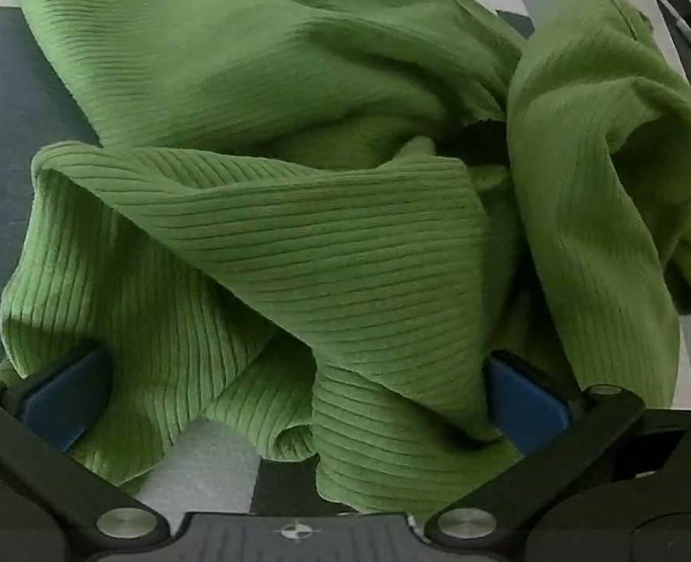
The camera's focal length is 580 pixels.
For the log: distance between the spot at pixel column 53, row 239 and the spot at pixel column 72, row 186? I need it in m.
0.013 meters
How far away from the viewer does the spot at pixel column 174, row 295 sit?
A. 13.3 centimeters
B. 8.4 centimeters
A.
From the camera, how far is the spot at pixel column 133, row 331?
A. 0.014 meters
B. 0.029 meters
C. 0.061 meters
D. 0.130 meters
D.
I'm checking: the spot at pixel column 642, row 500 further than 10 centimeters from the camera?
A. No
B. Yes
A.
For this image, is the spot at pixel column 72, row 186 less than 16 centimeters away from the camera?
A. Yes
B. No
A.
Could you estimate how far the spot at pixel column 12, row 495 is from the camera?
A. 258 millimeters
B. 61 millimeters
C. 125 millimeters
B.
